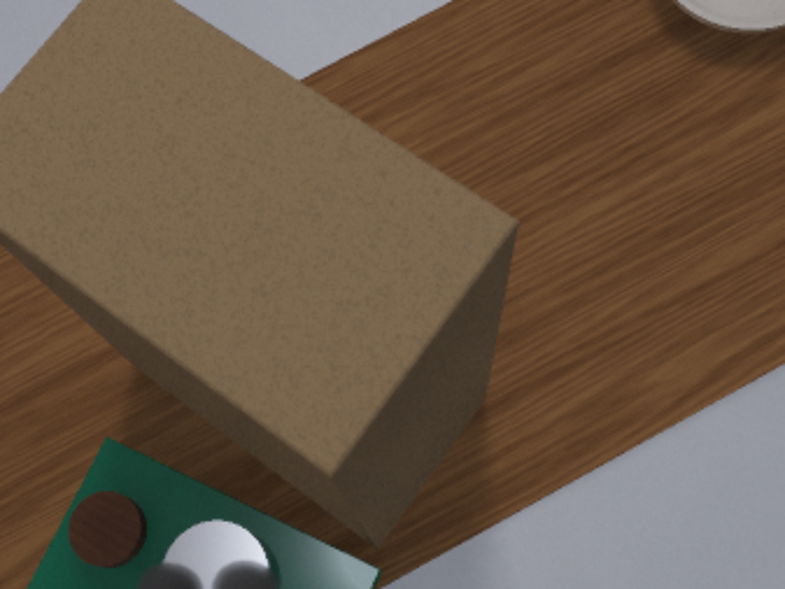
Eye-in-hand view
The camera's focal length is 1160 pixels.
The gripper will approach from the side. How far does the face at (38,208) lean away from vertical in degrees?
90
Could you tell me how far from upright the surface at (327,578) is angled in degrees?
90
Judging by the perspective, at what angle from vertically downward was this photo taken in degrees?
17
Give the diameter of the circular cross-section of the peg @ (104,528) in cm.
2.9
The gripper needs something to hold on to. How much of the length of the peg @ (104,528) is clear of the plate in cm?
1.1
